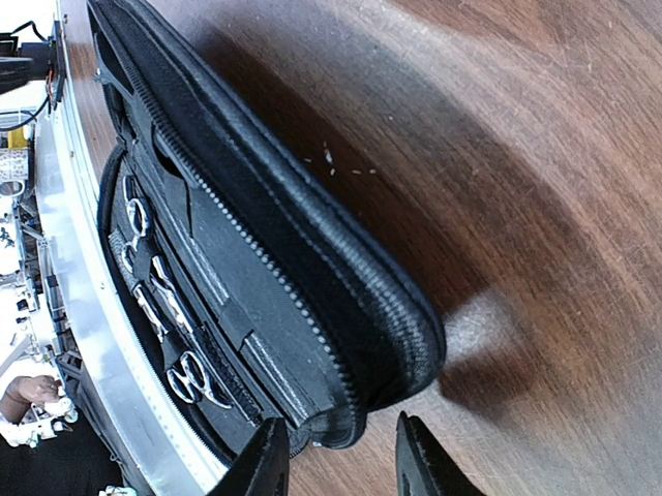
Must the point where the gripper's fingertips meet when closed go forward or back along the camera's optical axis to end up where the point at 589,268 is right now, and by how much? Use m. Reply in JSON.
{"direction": "back", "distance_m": 0.022}

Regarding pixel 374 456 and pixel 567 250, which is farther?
pixel 374 456

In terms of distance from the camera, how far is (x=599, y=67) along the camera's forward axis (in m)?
0.058

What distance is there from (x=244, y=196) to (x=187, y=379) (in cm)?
15.5

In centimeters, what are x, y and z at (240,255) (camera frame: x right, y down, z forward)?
(-3.3, 0.3, 12.0)

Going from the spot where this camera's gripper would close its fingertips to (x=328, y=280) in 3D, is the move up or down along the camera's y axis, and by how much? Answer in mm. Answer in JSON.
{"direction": "up", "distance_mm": 46}

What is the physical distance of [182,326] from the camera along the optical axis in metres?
0.175

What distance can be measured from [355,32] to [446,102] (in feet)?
0.124

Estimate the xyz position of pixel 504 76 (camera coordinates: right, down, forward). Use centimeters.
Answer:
(4.1, -4.2, 7.3)

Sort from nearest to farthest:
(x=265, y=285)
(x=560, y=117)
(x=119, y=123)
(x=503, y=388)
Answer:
(x=560, y=117)
(x=503, y=388)
(x=265, y=285)
(x=119, y=123)

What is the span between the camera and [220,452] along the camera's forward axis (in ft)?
0.622

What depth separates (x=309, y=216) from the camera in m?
0.087

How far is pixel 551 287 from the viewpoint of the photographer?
3.01 inches

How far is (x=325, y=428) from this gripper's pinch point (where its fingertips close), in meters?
0.026

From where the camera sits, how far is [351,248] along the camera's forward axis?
8.5 cm

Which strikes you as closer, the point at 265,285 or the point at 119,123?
the point at 265,285

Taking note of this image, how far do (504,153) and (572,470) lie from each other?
99 millimetres

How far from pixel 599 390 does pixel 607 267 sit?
0.035 m

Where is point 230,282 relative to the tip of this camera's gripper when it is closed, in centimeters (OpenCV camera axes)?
(-4.3, -4.0, 4.2)

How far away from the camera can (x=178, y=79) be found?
0.299 feet

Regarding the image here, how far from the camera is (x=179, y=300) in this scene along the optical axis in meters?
0.174

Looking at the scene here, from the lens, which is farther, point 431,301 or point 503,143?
point 431,301

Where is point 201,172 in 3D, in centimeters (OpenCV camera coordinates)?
(-3.4, -1.9, 8.3)

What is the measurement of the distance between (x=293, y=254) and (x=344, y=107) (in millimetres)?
50

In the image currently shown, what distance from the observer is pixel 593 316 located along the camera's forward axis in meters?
0.070

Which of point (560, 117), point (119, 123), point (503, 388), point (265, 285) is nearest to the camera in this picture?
point (560, 117)

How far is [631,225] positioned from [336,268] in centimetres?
7.3
